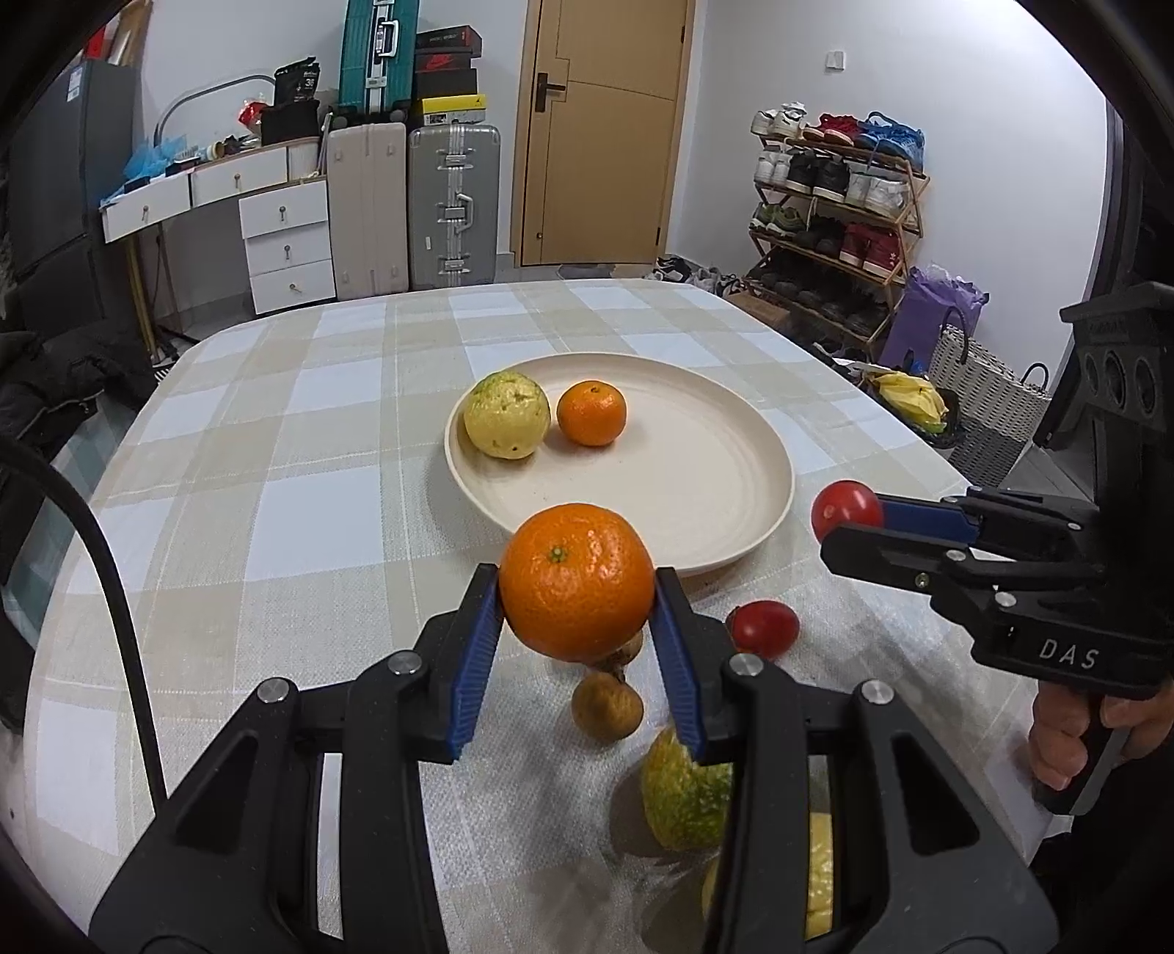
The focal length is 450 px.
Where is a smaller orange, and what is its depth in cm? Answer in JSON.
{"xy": [591, 413], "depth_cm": 29.5}
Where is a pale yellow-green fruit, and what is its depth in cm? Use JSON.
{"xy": [506, 415], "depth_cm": 26.5}
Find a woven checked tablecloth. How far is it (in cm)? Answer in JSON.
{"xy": [293, 412], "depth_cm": 32.6}
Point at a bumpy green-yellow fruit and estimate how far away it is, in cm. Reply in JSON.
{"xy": [682, 800], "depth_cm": 11.3}
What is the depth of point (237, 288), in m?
1.469
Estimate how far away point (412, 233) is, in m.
1.410
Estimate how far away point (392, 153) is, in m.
1.218
